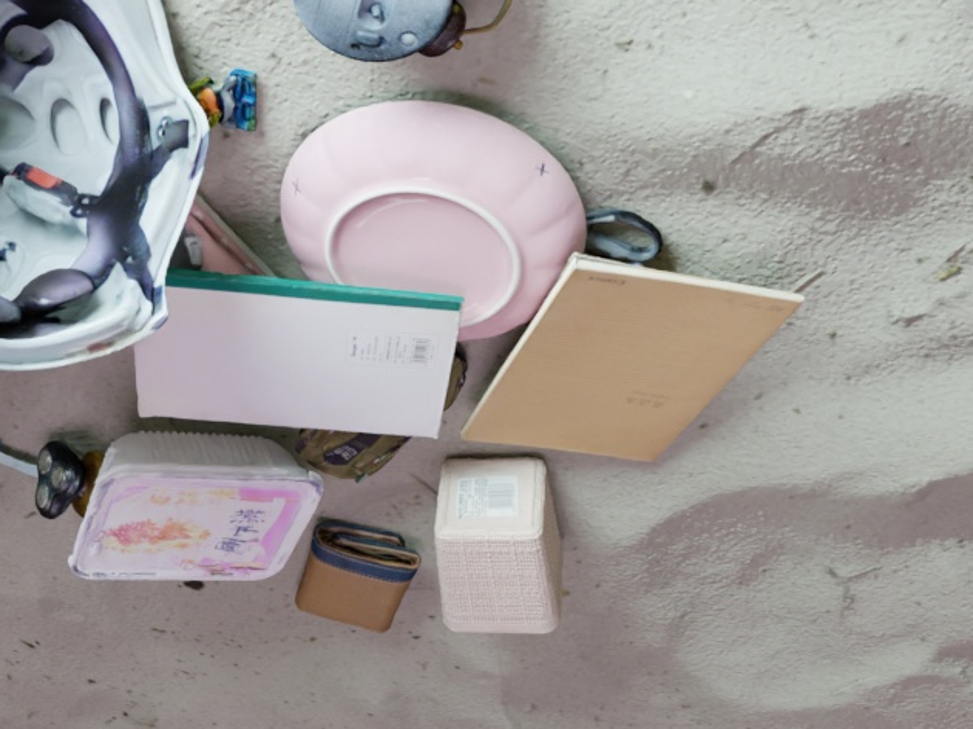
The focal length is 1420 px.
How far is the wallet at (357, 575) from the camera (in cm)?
118.0
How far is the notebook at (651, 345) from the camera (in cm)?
92.9
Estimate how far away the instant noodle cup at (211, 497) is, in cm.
107.1
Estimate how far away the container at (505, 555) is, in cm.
106.5
